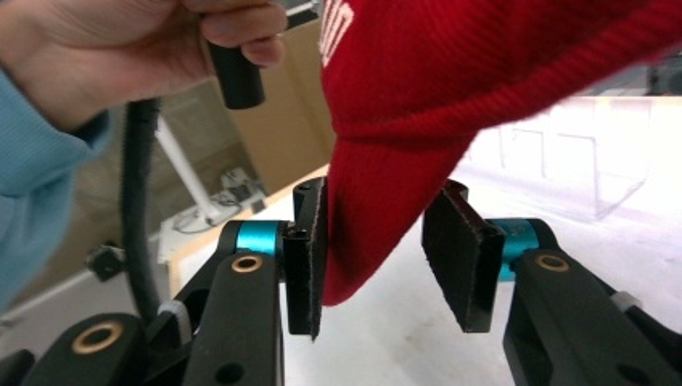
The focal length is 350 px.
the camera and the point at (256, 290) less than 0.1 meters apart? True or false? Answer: True.
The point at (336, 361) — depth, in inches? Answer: That's 9.1 inches.
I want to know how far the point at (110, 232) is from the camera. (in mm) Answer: Roughly 2424 millimeters from the viewpoint.
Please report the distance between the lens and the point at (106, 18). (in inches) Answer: Roughly 5.6 inches.
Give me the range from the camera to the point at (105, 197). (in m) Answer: 2.360 meters or so.
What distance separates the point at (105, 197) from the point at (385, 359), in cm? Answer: Best guess: 269.1 centimeters.
